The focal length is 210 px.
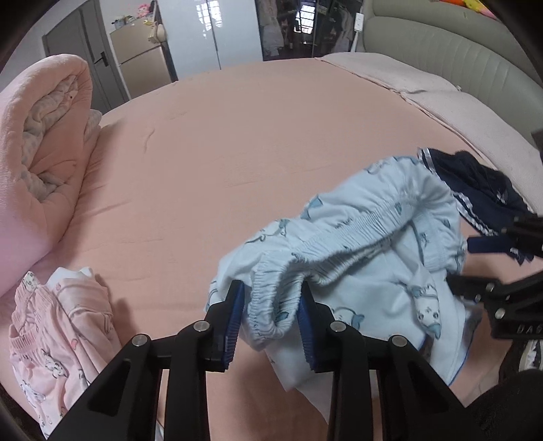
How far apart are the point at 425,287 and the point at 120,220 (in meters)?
0.377

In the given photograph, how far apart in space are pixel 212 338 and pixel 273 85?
0.685 m

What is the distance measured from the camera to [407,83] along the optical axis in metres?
0.477

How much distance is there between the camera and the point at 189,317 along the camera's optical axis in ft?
0.583

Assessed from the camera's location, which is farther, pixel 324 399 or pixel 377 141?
pixel 377 141

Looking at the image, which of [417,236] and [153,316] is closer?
[417,236]

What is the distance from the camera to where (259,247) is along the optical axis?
116 mm

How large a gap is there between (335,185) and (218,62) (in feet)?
5.892

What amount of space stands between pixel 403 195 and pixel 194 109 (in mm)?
570

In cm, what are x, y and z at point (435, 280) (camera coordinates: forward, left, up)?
(12.1, -13.0, -3.9)

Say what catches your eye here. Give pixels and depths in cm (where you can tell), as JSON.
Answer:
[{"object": "pink garment", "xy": [61, 343]}, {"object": "bed", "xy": [238, 136], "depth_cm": 35.7}]

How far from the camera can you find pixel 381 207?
123mm

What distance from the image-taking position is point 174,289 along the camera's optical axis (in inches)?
7.70

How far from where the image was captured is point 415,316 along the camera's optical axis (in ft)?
0.364

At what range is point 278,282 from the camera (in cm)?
9.9

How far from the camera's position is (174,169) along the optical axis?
319mm

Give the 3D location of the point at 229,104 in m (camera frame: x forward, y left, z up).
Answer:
(0.466, 0.101, 0.327)

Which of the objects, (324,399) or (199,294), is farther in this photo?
(199,294)
